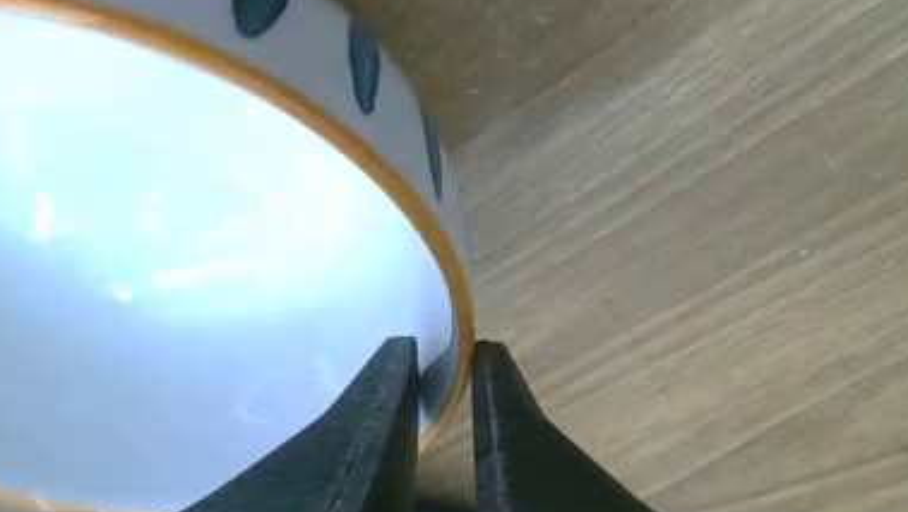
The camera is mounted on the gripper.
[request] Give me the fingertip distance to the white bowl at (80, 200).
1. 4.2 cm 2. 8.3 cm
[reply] 2. 8.3 cm
